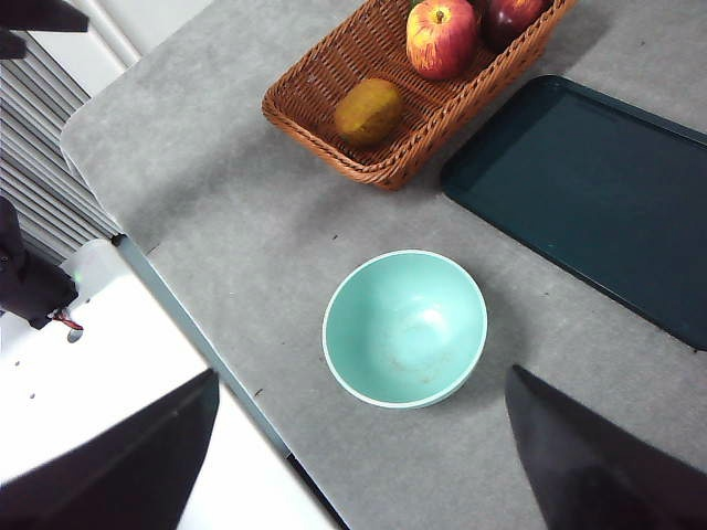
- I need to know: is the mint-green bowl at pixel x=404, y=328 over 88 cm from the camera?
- no
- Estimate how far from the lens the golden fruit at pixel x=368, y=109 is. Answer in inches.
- 18.5 in
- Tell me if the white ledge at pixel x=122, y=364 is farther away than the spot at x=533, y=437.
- yes
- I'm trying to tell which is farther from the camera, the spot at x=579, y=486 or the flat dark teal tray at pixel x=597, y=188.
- the flat dark teal tray at pixel x=597, y=188
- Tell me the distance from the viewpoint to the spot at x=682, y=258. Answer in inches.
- 14.5 in
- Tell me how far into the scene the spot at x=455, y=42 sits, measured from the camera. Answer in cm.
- 46.7 cm
